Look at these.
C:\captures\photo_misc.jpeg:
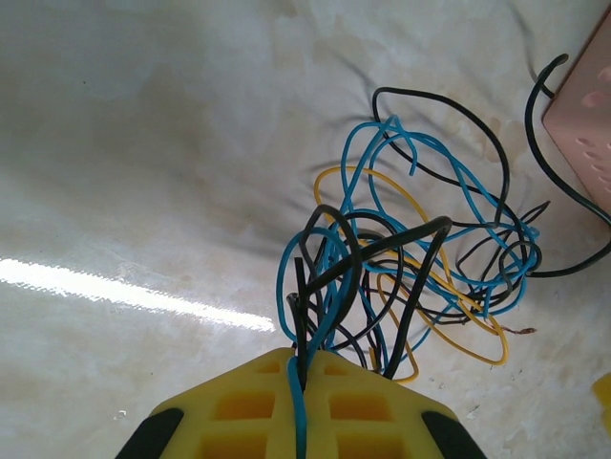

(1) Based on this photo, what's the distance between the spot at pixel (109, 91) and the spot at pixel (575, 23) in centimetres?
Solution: ~23.6 centimeters
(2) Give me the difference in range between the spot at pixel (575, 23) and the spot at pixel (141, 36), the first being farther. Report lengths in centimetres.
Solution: ~8.7 centimeters
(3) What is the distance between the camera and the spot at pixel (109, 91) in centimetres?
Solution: ~11.5 centimeters
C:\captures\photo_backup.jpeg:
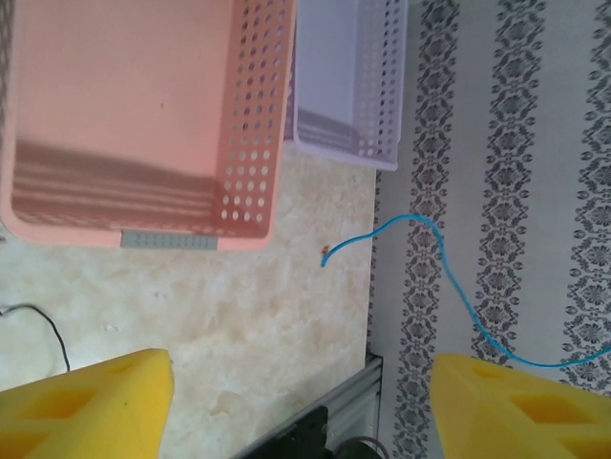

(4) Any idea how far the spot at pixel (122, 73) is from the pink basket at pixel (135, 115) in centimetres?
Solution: ~3.4 centimeters
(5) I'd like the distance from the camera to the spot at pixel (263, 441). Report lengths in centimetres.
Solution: ~48.7 centimeters
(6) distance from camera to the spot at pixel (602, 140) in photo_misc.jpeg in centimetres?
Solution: ~19.2 centimeters
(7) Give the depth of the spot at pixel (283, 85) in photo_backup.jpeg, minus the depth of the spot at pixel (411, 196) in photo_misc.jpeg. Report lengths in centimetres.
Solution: 15.9 centimeters
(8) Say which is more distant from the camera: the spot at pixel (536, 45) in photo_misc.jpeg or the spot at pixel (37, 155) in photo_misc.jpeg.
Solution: the spot at pixel (536, 45) in photo_misc.jpeg
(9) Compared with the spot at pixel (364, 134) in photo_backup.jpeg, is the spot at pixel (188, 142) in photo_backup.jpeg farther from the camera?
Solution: no
